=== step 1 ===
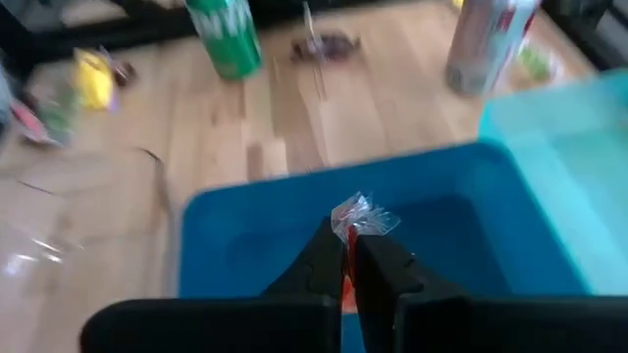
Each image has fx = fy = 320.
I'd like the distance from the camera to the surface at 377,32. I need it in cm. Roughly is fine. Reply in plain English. Maybe 44 centimetres.
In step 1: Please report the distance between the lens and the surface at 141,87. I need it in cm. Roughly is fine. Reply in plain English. I'd say 43 centimetres.
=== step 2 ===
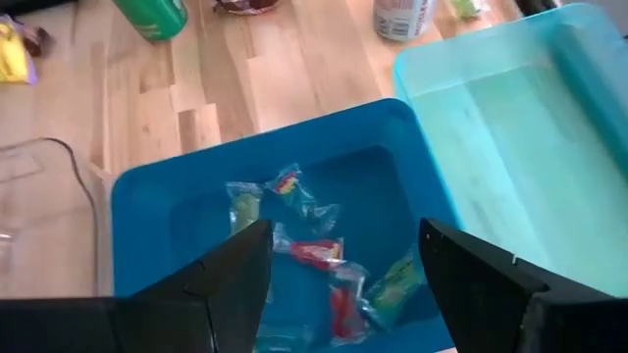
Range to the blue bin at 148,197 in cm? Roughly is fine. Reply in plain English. 29 centimetres.
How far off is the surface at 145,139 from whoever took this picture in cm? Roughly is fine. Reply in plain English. About 35 centimetres from the camera.
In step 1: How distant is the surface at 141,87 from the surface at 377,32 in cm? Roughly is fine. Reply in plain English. approx 33 centimetres
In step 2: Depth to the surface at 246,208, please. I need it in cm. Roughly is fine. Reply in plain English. It's about 30 centimetres away.
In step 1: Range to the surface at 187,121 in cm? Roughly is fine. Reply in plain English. About 39 centimetres.
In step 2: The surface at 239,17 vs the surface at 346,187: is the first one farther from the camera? Yep
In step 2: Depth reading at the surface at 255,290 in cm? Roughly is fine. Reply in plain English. Around 9 centimetres.
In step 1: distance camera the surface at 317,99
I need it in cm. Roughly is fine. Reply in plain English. Around 39 centimetres.
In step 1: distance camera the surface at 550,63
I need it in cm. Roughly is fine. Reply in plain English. About 38 centimetres.
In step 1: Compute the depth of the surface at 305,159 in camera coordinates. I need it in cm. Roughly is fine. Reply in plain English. It's 34 centimetres away.
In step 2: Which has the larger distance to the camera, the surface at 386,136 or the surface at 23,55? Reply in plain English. The surface at 23,55.
